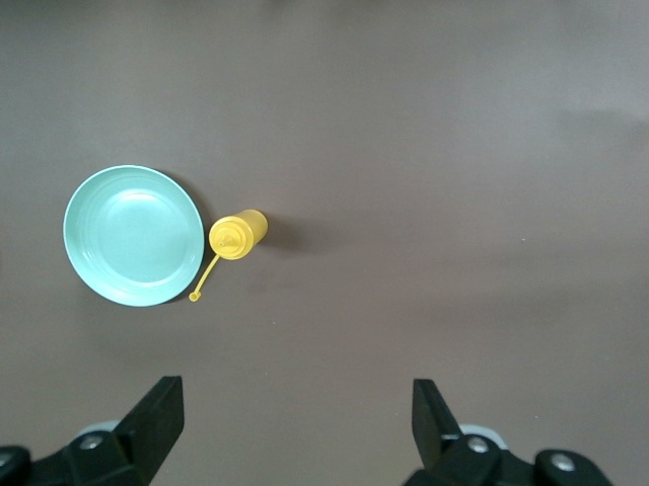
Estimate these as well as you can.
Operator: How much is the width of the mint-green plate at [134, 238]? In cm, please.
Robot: 19.8 cm.
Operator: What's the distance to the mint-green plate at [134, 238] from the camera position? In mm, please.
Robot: 563 mm.
